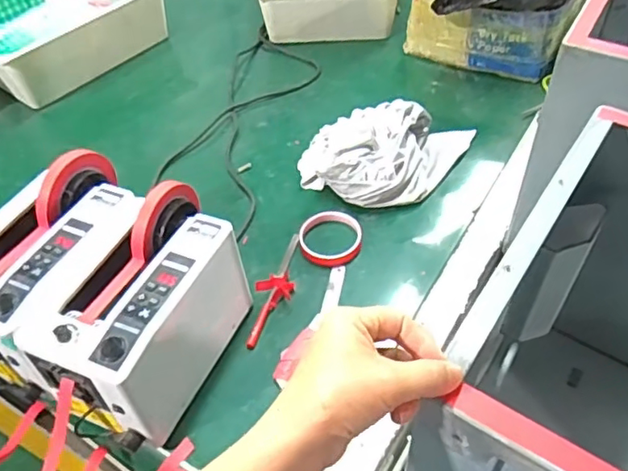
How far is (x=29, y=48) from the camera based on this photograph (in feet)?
3.346

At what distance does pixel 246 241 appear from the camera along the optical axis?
0.821m

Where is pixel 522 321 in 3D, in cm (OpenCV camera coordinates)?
(20.7, 8.5, 57.7)

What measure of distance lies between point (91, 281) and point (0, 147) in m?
0.530

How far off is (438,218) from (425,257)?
7.1cm

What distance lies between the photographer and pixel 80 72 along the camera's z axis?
1.092m

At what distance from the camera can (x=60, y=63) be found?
1060 millimetres

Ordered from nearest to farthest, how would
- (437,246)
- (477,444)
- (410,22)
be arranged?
1. (477,444)
2. (437,246)
3. (410,22)

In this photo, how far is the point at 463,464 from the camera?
353 mm

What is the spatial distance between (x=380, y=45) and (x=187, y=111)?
0.398m

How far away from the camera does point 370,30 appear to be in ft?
3.613

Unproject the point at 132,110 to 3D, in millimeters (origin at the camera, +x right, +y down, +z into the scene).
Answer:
(-319, -219, 1050)

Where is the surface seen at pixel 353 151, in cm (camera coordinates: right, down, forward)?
(5.7, -12.0, 84.0)

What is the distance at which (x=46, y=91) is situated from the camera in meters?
1.060

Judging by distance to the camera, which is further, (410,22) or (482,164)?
(410,22)

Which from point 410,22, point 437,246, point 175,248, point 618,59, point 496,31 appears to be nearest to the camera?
point 618,59

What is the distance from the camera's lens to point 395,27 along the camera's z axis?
45.04 inches

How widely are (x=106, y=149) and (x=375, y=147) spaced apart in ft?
1.497

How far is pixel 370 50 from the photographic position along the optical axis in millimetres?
1143

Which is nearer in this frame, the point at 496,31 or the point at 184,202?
the point at 184,202

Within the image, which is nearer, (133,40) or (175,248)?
(175,248)

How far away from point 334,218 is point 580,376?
36.4cm

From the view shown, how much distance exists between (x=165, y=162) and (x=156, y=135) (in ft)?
0.264
